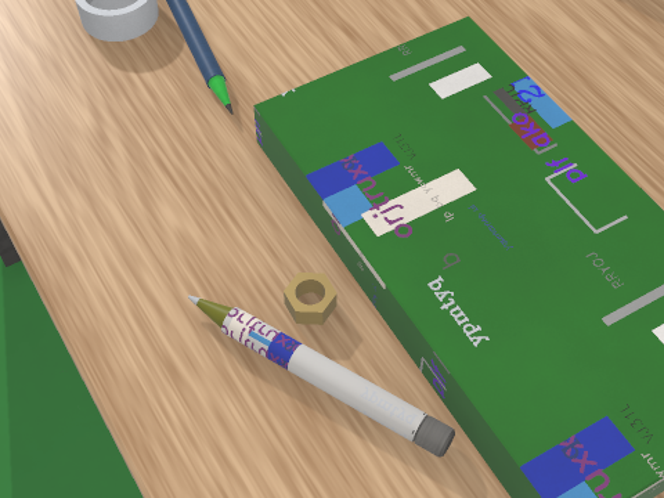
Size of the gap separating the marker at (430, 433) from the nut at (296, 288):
0.010 m
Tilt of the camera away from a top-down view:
35°
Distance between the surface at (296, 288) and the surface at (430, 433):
0.084 m
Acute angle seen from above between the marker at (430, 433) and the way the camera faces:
58°
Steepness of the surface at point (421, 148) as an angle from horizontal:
0°
